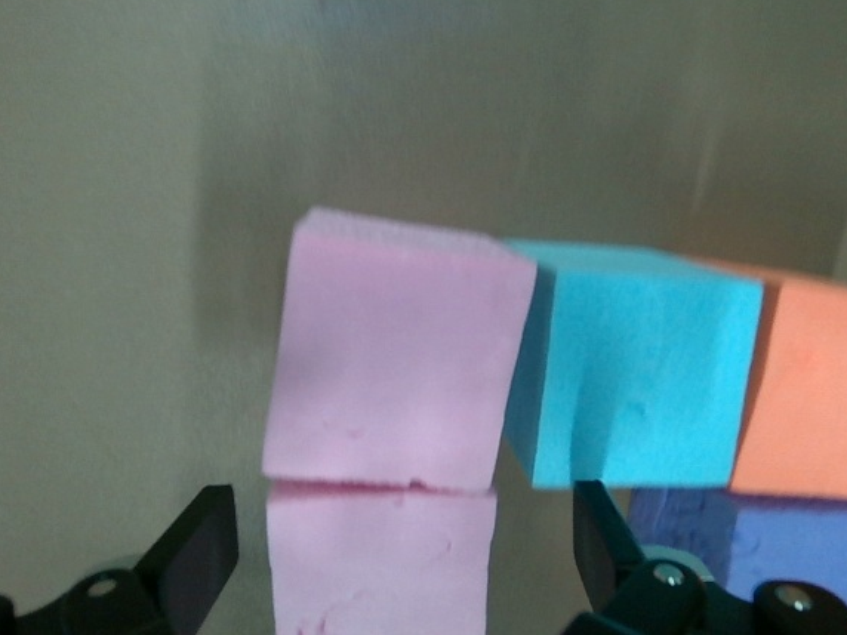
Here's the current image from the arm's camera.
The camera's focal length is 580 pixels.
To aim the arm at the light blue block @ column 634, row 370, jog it 60mm right and 38mm up.
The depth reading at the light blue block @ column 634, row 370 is 149mm.
